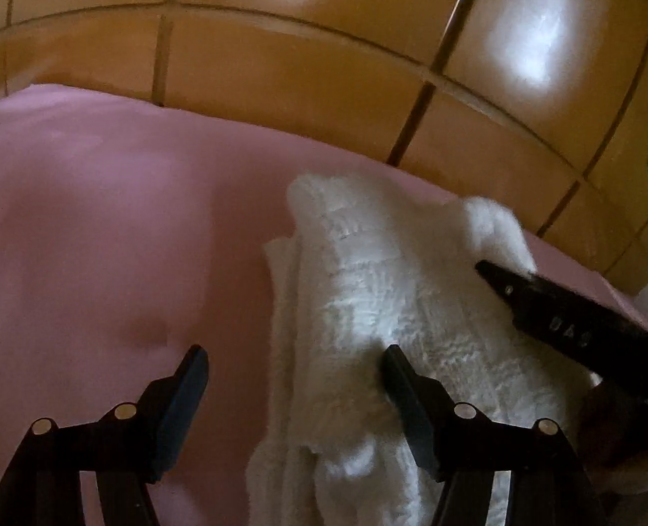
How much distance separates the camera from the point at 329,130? about 44.2 centimetres
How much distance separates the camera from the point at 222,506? about 10.1 centimetres
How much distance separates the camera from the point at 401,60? about 36.3 centimetres
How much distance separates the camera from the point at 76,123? about 27.2 centimetres
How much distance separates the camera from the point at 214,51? about 34.4 centimetres
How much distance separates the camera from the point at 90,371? about 11.8 centimetres
